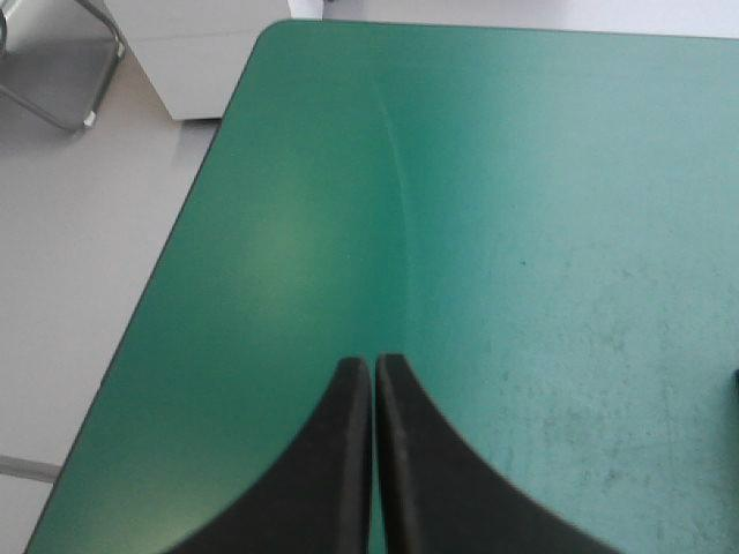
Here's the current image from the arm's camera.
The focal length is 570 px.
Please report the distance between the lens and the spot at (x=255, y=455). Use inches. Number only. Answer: 13.6
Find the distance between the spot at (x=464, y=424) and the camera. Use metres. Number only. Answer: 0.341
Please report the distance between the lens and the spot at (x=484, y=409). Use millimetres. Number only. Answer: 344
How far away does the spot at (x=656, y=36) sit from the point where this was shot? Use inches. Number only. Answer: 18.9
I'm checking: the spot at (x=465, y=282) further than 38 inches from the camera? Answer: No.
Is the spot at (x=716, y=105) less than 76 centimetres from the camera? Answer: Yes.
